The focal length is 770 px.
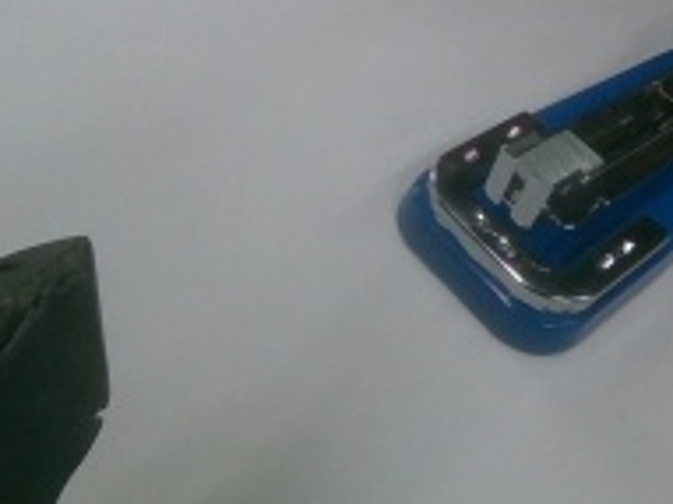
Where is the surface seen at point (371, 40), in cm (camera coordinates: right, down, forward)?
(1.2, -6.9, 24.6)

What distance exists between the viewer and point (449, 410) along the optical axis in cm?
17.2

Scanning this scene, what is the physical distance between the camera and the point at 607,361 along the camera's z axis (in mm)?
186

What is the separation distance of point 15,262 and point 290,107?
0.473ft

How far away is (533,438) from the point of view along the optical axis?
17.1cm

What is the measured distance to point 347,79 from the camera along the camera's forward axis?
23.3cm

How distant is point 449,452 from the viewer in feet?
0.546

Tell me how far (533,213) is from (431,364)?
4.2 centimetres

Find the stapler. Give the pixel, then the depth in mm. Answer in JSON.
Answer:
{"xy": [600, 195], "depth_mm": 181}

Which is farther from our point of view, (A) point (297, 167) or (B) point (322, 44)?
(B) point (322, 44)

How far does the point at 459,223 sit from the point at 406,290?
0.021 m

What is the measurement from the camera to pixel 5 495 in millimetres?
74

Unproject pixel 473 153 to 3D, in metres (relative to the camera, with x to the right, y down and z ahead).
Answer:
(0.036, -0.026, 0.198)

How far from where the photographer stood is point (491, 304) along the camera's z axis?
7.16 inches

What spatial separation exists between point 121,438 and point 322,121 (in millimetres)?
106

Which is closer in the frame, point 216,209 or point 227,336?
point 227,336

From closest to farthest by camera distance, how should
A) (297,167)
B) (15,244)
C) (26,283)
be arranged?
(26,283), (15,244), (297,167)

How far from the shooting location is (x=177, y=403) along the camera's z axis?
16.5 cm
